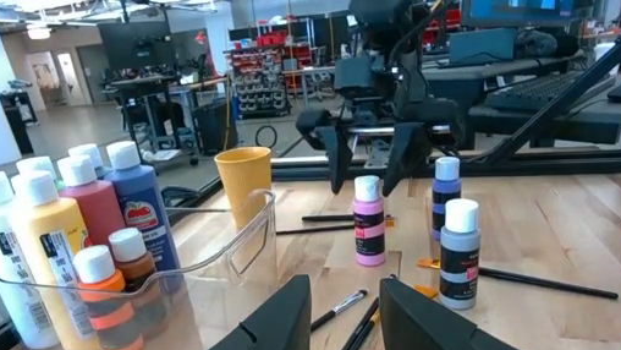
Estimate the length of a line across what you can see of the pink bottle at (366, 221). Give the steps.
True size ≈ 3.0 cm
Edges: (355, 222), (384, 220)
Size in pixels = sqrt((384 - 355)^2 + (222 - 220)^2) = 29 px
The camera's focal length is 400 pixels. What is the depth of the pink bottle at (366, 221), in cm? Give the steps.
Depth = focal length * true size / size in pixels = 400 * 3.0 / 29 = 41.4 cm
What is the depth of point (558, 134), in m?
0.807
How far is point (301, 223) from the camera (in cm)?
49.9
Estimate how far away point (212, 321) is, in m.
0.328
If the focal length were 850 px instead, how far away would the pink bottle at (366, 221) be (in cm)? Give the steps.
Depth = focal length * true size / size in pixels = 850 * 3.0 / 29 = 87.9 cm
